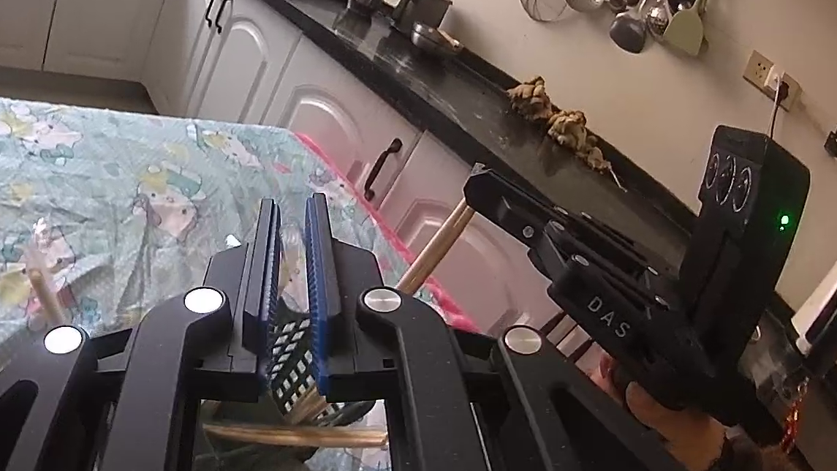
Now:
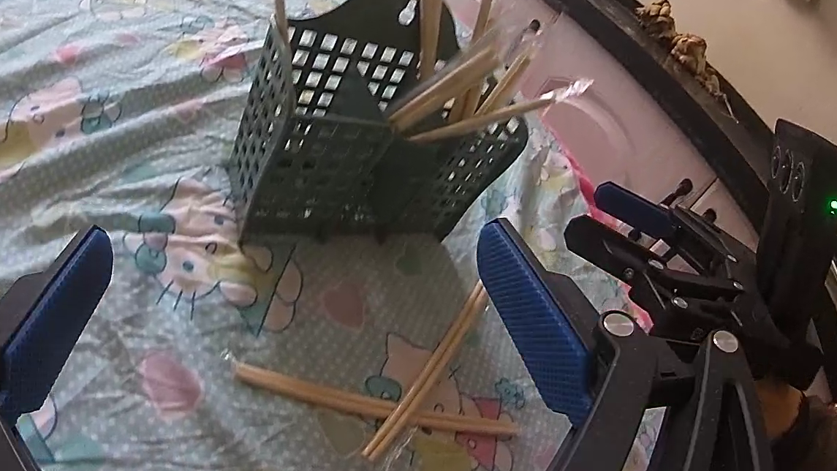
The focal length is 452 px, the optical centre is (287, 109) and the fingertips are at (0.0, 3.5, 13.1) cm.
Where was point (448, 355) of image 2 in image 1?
out of view
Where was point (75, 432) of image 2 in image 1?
out of view
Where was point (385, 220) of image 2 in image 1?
[244, 470]
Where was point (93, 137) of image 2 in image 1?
out of view
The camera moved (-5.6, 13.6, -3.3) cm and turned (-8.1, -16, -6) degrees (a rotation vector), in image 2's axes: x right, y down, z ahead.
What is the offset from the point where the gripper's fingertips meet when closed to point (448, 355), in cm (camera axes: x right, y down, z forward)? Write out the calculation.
Match in image 1: out of view, so can't triangulate
Estimated depth ≈ 24.3 cm
Right of the camera ≈ 10.2 cm
Down from the camera ≈ 15.7 cm
Offset = (right, down, depth) − fingertips = (10.2, 15.7, 24.3) − (0.0, 3.5, 13.1) = (10.2, 12.2, 11.2) cm
Between the fingers? no
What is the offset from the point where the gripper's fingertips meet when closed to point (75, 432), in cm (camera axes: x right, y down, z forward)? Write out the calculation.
Match in image 1: out of view, so can't triangulate
Estimated depth ≈ 15.2 cm
Right of the camera ≈ -9.9 cm
Down from the camera ≈ 15.0 cm
Offset = (right, down, depth) − fingertips = (-9.9, 15.0, 15.2) − (0.0, 3.5, 13.1) = (-9.9, 11.5, 2.1) cm
Between the fingers? no
